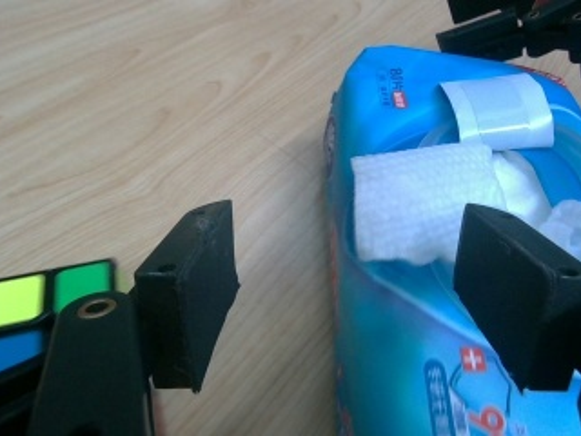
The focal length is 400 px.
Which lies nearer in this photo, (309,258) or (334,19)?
(309,258)

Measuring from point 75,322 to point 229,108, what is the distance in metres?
0.213

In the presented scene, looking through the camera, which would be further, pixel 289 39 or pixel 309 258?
pixel 289 39

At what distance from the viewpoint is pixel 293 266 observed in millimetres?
198

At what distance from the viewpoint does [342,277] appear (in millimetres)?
144

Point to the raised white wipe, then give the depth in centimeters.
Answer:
[422, 200], 13.1 centimeters

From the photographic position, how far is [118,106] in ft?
0.823

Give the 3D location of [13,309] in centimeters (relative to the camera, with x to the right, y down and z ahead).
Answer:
(-8.2, 2.7, 12.0)

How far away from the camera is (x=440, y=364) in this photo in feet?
0.353

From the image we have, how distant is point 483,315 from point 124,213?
179 mm

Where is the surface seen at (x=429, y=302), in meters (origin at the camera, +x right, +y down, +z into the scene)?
(0.042, 0.026, 0.117)

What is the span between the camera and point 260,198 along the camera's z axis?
0.220m

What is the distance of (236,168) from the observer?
0.231 m

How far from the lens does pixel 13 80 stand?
256mm

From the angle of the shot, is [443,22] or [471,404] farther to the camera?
[443,22]

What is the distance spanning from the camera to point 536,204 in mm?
142

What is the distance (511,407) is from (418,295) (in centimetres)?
3.8

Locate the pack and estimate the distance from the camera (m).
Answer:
[407, 335], 0.113 m

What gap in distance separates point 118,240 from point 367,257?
0.130 m
